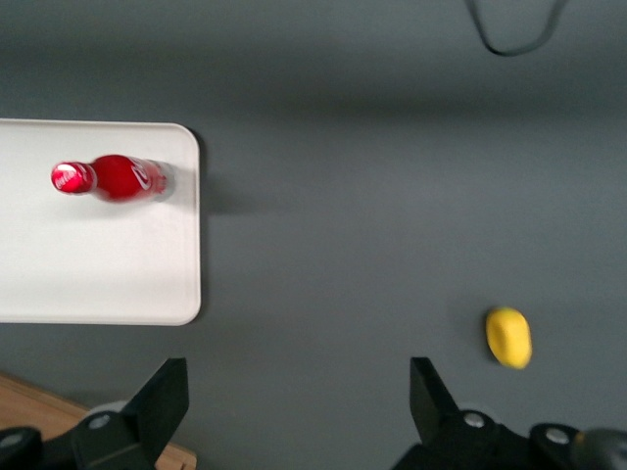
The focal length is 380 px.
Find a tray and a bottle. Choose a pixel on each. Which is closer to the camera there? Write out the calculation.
Tray: pixel (85, 259), depth ≈ 51.1 cm
Bottle: pixel (116, 178), depth ≈ 37.9 cm
Depths: 37.9 < 51.1
Closer to the camera: bottle
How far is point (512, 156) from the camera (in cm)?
52.1
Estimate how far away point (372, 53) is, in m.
0.498
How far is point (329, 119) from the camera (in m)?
0.505
